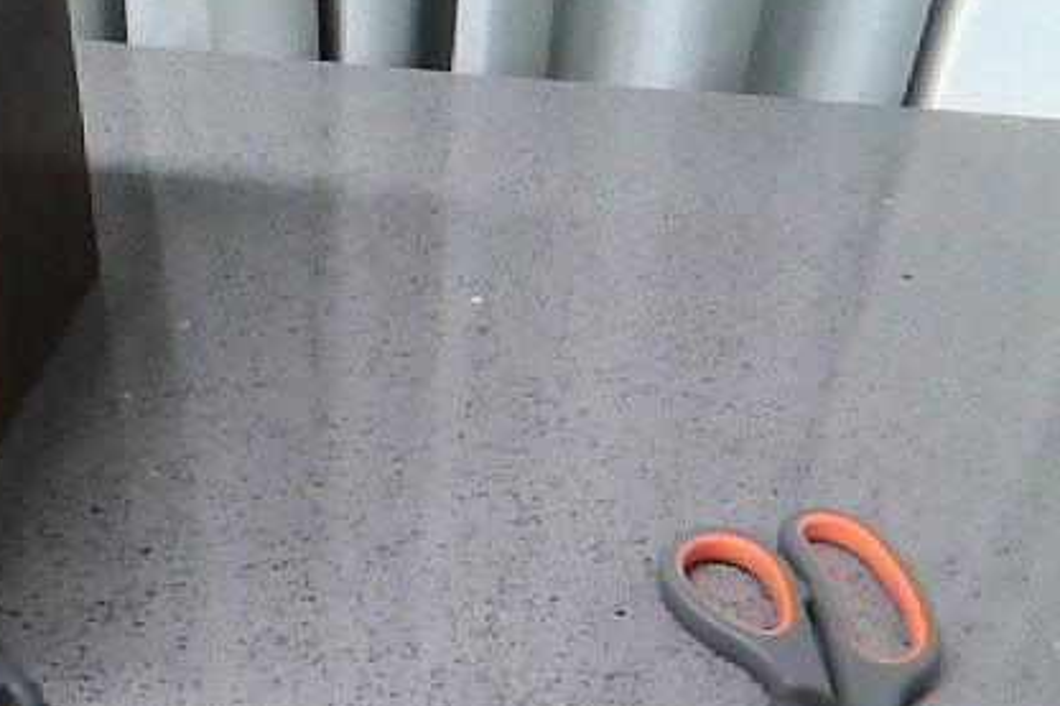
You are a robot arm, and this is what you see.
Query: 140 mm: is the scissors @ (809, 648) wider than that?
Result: No
